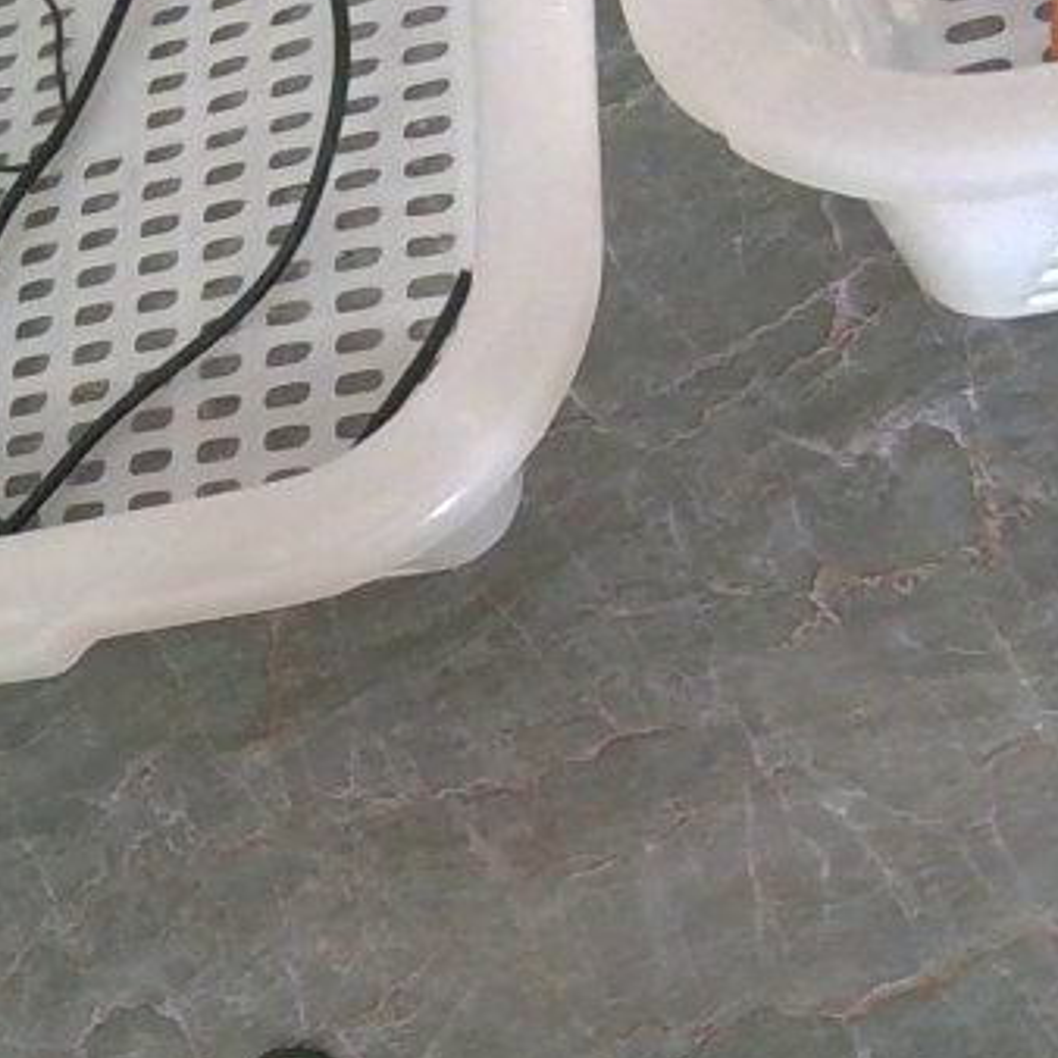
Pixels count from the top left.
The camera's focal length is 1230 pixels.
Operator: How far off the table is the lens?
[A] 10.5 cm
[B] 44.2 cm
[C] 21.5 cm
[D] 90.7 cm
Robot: [C] 21.5 cm
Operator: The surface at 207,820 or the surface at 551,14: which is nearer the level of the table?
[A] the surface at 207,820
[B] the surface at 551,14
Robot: [A] the surface at 207,820
